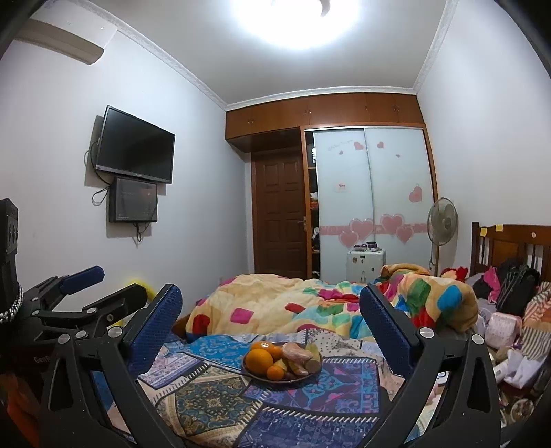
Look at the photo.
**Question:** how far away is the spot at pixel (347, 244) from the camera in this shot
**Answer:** Depth: 7.2 ft.

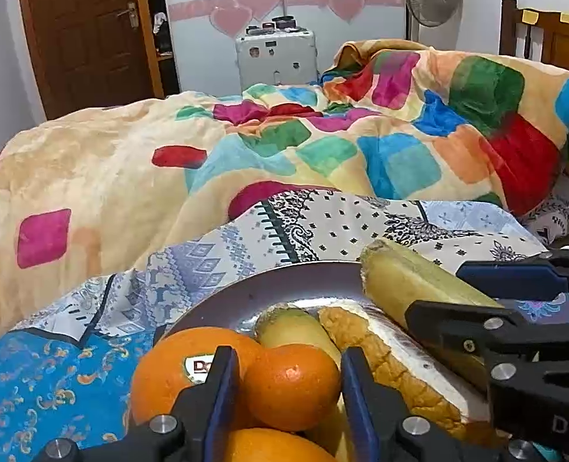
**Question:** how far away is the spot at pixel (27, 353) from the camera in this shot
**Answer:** Depth: 0.8 ft.

